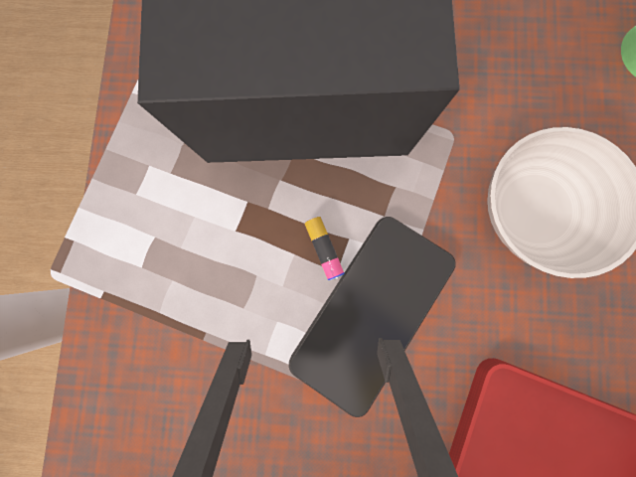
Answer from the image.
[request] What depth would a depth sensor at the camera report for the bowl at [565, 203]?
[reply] ~20 cm
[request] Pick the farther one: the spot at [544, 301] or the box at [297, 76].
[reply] the spot at [544, 301]
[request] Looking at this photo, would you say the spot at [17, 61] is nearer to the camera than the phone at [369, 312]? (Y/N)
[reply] N
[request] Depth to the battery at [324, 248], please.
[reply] ~19 cm
